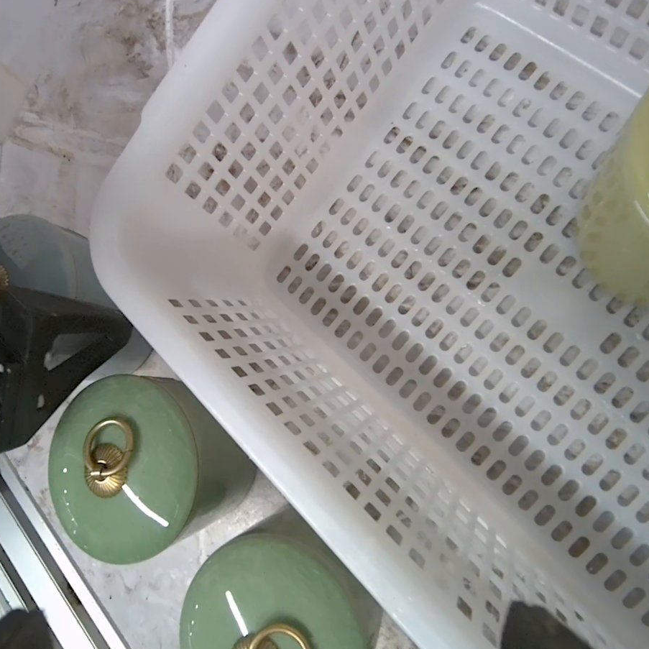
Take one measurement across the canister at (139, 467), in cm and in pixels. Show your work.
True span ≈ 7.6 cm
Edges: (86, 387), (183, 534)
Span in pixels = √((183 - 86)² + (534 - 387)²) = 176 px
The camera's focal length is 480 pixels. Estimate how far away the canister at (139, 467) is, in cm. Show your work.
Distance from the camera = focal length × true span / span in pixels = 480 × 7.6 / 176 = 20.7 cm
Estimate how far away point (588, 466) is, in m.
0.235
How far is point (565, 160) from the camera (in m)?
0.248
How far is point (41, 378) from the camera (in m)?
0.206
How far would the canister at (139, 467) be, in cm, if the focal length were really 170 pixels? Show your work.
Distance from the camera = focal length × true span / span in pixels = 170 × 7.6 / 176 = 7.3 cm
